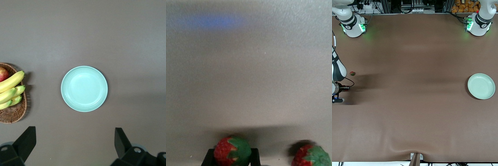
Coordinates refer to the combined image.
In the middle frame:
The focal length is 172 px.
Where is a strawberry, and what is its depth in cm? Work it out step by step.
Position in the image: (231, 156)
Edges: (213, 156), (250, 156)
Apparent span = 250 - 213 = 37 px
Physical span ≈ 3.0 cm
Depth = focal length * physical span / apparent span = 172 * 3.0 / 37 = 13.9 cm
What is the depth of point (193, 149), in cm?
16.0
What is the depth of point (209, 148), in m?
0.159
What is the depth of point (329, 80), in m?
0.132
